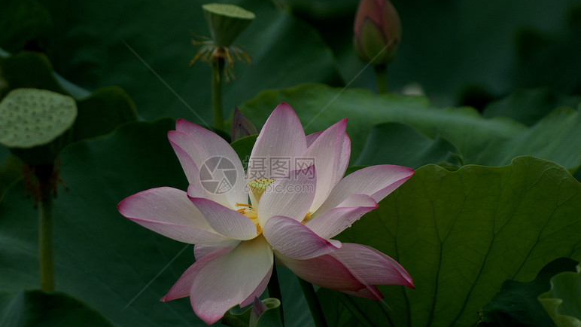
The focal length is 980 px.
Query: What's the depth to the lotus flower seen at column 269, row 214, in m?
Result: Estimated at 0.728 m.
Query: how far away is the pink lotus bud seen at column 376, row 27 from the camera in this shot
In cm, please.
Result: Somewhere near 118.0 cm.
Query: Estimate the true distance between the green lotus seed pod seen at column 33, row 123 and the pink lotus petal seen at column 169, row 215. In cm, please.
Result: About 12.2 cm, straight-line.
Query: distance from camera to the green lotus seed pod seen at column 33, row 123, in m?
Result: It's about 0.714 m away.
